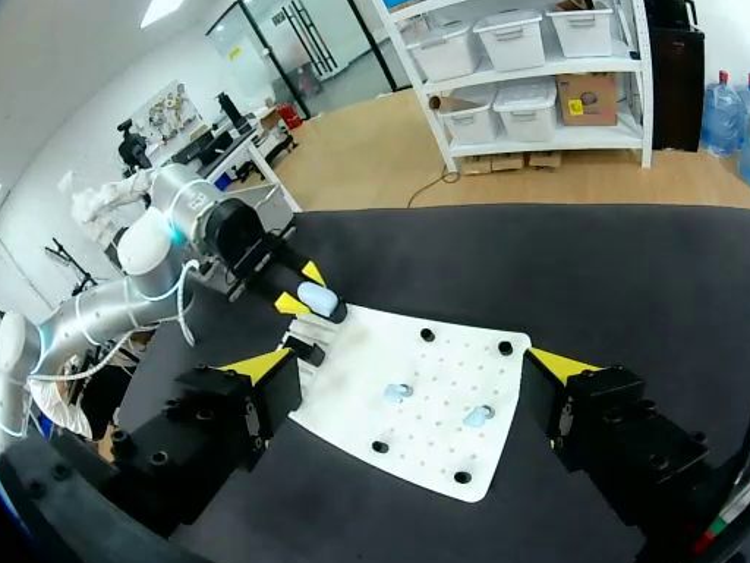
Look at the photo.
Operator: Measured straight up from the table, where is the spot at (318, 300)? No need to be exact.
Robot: 5 centimetres
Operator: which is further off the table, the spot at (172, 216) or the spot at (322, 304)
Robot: The spot at (172, 216)
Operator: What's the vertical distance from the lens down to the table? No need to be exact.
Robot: 27 centimetres
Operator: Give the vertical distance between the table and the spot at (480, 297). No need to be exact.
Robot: 0 centimetres
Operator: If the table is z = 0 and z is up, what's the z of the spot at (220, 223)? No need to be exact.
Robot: 17 centimetres
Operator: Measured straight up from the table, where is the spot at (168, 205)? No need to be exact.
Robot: 21 centimetres
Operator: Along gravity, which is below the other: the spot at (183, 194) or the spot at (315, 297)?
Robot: The spot at (315, 297)
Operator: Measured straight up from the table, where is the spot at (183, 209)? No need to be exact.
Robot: 20 centimetres
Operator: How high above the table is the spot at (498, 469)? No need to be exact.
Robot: 0 centimetres
